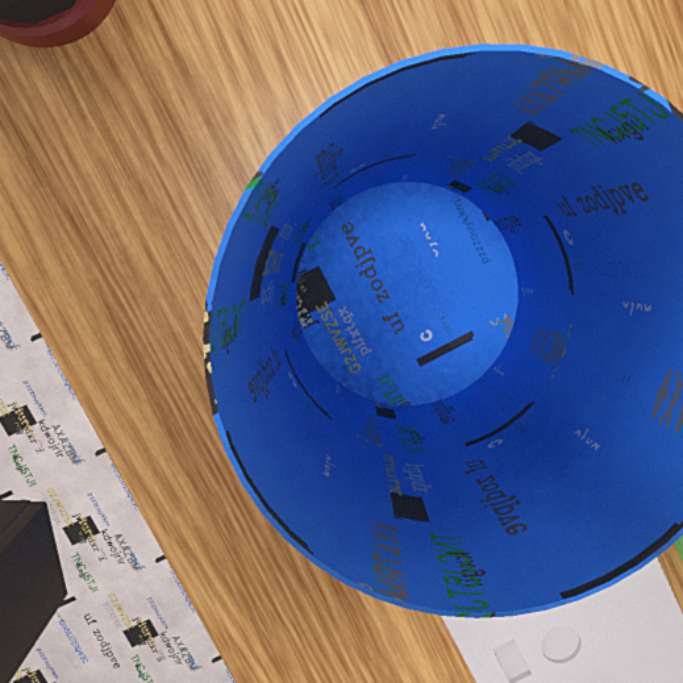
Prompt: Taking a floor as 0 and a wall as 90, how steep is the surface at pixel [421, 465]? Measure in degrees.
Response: 89

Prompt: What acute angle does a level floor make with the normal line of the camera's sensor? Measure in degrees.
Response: 82

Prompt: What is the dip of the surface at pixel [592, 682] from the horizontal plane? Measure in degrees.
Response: 0

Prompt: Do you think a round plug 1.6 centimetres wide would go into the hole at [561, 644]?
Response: Yes

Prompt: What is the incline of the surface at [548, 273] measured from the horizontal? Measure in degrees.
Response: 89

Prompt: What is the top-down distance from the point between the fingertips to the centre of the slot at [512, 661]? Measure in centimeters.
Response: 22.7

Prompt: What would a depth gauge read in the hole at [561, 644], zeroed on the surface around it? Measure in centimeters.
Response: 0.4

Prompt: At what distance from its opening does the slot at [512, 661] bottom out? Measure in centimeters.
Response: 0.5

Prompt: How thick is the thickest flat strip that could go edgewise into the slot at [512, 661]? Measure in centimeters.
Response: 1.5

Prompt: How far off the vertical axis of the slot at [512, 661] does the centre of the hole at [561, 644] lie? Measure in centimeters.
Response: 3.3

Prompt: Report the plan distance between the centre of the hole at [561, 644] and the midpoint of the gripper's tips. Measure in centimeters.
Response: 23.3

